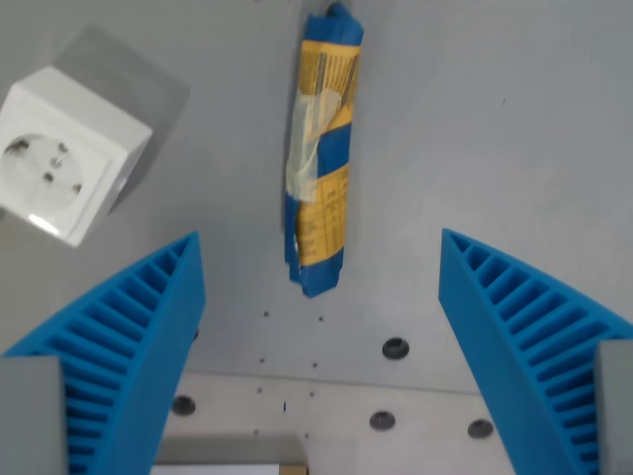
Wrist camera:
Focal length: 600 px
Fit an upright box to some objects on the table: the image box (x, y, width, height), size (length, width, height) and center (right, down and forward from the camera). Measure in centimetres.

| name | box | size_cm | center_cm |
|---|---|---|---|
| blue and yellow packet | [285, 3, 79, 294] | [15.1, 3.4, 3.8] | [0.2, -4.4, 32.7] |

